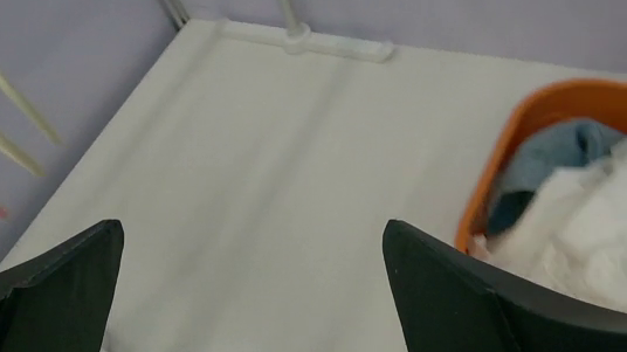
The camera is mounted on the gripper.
the cloth at pixel [576, 143] horizontal offset from tool tip: right 306 millimetres
TCP to the cloth at pixel [576, 143] along tool axis: 216 millimetres
